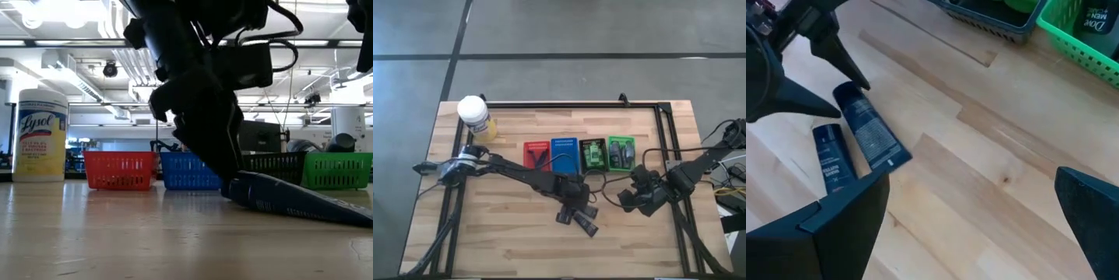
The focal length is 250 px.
What's the approach distance from the fingertips to the green-basket bottle near 1093,18? Answer in inches. No need to be exact. Answer in JSON.

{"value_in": 4}

In end-effector terms, how much left/right and up/down until the tool tip points at the green-basket bottle near 1093,18? Answer in inches. No need to be exact. Answer in JSON. Count left and up as positive.

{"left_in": -3, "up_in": 3}

